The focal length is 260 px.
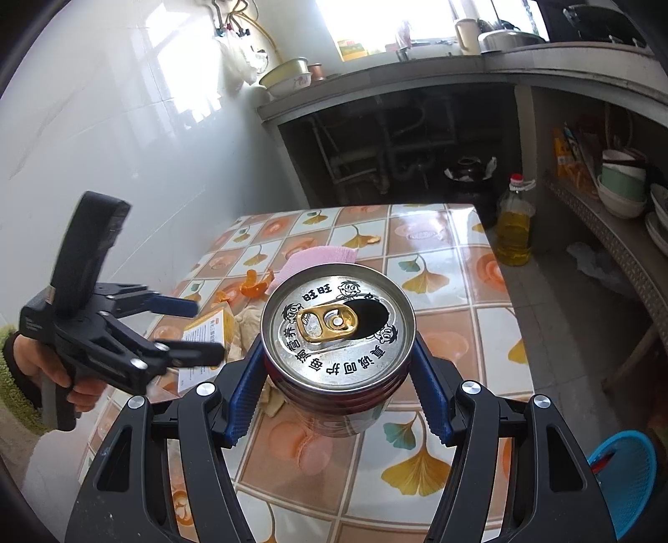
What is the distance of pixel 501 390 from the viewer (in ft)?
0.521

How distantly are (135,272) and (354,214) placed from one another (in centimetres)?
46.9

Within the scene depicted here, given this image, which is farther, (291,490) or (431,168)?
(431,168)

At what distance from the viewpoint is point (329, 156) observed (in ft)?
4.798

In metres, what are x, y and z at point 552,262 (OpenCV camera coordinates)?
(0.847, -0.050, 0.768)

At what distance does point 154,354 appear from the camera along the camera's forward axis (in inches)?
4.46

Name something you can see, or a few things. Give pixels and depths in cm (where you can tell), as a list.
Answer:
- blue plastic basket (626, 472)
- oil bottle (514, 222): 75.9 cm
- red can (338, 334): 8.7 cm

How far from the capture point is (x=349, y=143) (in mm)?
1389

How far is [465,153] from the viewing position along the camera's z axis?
1.109 meters

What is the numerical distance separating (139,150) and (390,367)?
0.672 metres

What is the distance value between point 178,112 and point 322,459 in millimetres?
826

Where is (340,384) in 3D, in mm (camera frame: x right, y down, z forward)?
(0, 35, 77)

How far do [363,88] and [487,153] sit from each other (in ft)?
2.380

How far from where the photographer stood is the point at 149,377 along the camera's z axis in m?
0.097

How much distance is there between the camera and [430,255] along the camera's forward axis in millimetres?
310

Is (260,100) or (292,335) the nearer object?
(292,335)

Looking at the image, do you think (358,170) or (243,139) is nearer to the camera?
(243,139)

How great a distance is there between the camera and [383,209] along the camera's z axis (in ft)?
1.450
